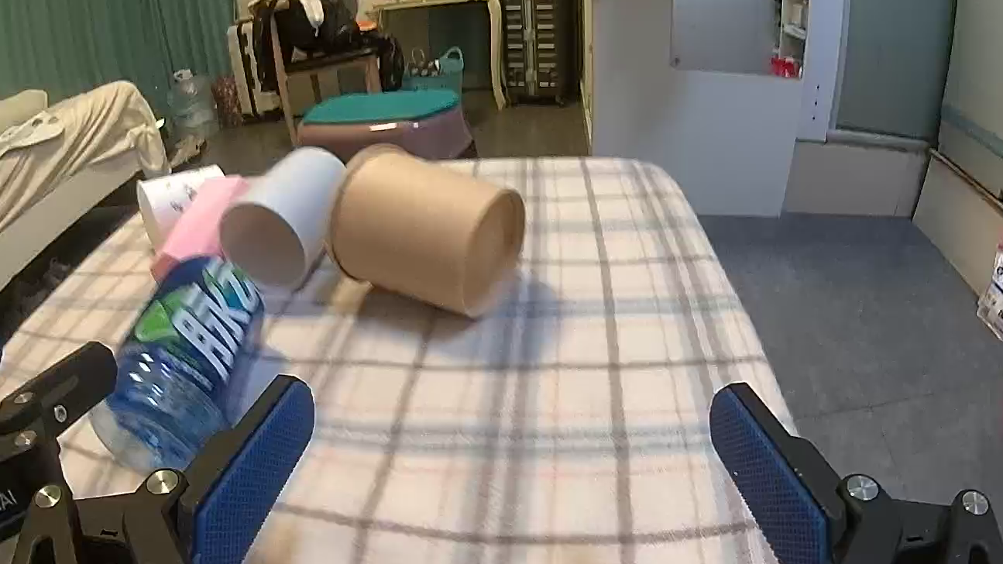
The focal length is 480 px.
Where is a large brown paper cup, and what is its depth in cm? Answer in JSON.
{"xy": [417, 228], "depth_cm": 23.7}
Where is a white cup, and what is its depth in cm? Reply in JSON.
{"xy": [275, 228], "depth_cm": 27.5}
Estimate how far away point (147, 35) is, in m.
2.62
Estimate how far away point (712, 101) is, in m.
1.18
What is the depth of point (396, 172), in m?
0.26
